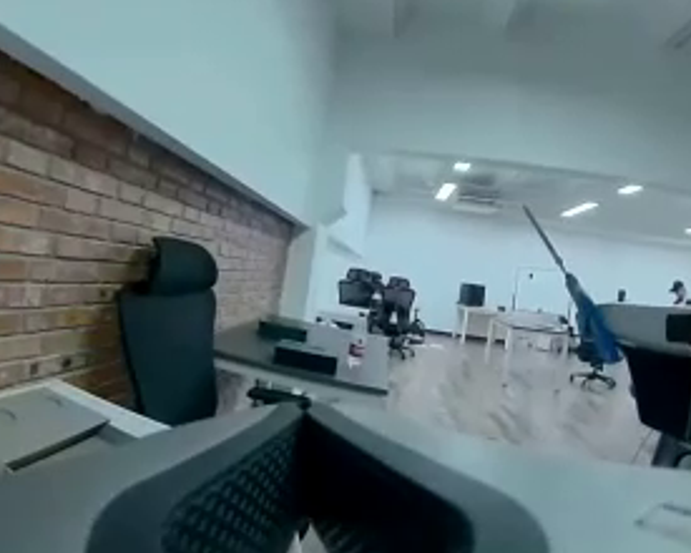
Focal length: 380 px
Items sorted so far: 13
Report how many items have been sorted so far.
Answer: So far, 13 items have been sorted.
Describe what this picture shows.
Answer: The picture shows a bright office with white walls, a brick wall on the left, desks, dark office chairs and a dark mesh-textured object close to the camera.
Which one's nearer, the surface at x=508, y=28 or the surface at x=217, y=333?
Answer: The surface at x=217, y=333
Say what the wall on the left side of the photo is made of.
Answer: The wall on the left is made of brick.
